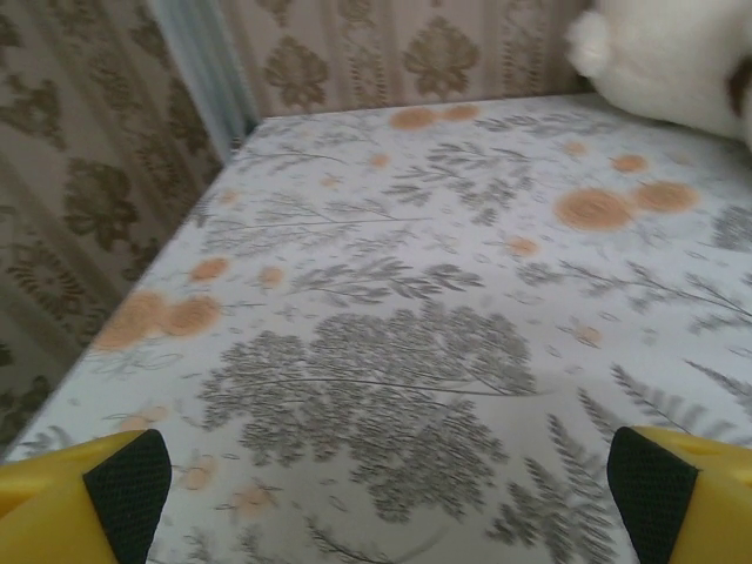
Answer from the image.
For alignment with the white teddy bear, would you move the gripper left or right?

Right.

How far must you still advance to be level with the white teddy bear?

22.1 cm.

Should the gripper go up or down in the onboard camera view so it's aimed squarely at the white teddy bear?

Up.

